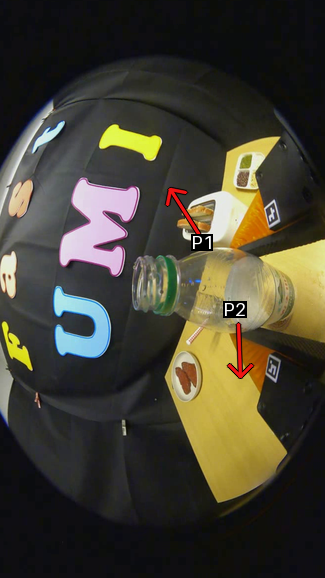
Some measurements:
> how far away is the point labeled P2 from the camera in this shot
about 32.3 cm
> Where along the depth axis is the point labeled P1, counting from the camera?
about 55.9 cm
